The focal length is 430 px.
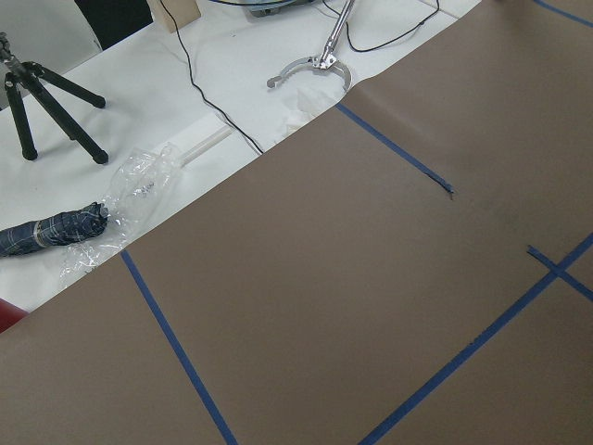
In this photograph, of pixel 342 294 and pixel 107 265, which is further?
pixel 107 265

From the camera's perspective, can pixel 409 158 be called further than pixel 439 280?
Yes

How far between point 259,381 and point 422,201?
1.007 feet

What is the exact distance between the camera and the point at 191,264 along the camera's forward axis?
1.920ft

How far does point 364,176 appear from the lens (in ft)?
2.00

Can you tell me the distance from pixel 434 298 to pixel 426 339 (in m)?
0.05

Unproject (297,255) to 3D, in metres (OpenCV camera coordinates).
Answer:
(0.001, 0.040, 0.564)

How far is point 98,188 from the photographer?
83.9 cm

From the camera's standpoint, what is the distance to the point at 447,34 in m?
0.74

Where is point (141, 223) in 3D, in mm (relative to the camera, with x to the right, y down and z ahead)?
(-274, -2, 758)

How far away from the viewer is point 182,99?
935 millimetres

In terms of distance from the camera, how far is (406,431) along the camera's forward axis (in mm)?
434

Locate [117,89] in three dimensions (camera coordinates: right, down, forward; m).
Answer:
(-0.416, -0.314, 0.997)

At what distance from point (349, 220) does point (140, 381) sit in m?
0.33

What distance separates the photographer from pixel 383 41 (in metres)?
0.92

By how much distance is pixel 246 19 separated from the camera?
41.49 inches

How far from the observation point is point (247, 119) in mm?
868

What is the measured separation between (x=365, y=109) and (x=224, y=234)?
295 mm

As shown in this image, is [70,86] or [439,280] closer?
[439,280]

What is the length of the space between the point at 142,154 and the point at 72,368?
43.7cm

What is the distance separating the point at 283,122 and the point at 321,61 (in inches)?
6.70

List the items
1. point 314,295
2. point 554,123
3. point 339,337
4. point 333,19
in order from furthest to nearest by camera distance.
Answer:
point 333,19, point 554,123, point 314,295, point 339,337

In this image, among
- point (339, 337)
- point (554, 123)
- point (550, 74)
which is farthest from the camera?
point (550, 74)
